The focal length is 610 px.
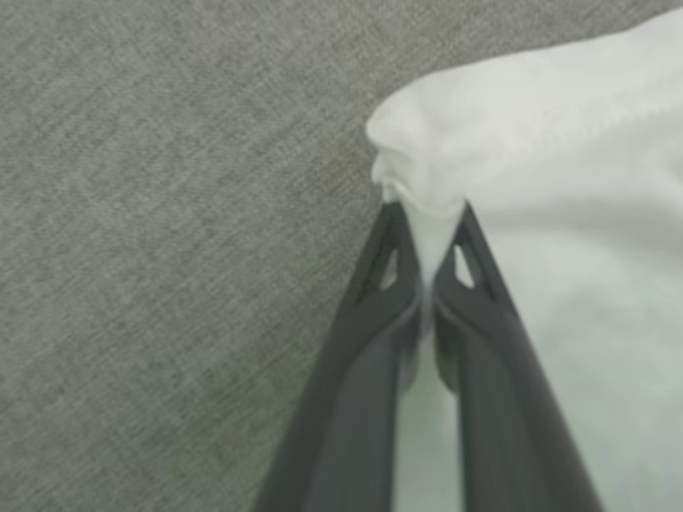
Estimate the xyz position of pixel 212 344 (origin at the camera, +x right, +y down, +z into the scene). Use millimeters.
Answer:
(-25, 17, 127)

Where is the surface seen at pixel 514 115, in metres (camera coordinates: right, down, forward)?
(0.032, -0.026, 0.108)

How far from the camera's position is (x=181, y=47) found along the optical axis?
0.126 meters

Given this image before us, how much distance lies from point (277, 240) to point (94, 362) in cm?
4.6

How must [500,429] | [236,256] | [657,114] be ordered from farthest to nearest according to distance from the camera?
[236,256], [657,114], [500,429]

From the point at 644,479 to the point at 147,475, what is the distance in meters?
0.096

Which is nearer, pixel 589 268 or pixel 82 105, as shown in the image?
pixel 589 268

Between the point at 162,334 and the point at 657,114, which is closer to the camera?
the point at 657,114

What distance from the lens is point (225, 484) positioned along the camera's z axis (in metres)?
0.128

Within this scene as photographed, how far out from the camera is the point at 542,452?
0.063 metres

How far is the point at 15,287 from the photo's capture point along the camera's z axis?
5.32 inches

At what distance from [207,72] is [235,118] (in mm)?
12

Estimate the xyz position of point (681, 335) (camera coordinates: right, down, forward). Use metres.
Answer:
(0.063, 0.015, 0.108)

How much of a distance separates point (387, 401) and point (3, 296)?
100 mm

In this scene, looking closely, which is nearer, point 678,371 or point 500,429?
point 500,429

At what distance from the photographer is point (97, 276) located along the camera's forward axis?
0.131 metres

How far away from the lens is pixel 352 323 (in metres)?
0.080

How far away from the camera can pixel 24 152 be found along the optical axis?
0.134 meters

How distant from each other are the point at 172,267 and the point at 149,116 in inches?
1.26

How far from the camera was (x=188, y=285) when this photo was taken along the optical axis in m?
0.127

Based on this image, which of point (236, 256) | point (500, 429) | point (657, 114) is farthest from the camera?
point (236, 256)

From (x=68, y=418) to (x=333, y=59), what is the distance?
9.1cm

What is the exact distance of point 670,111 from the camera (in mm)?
104
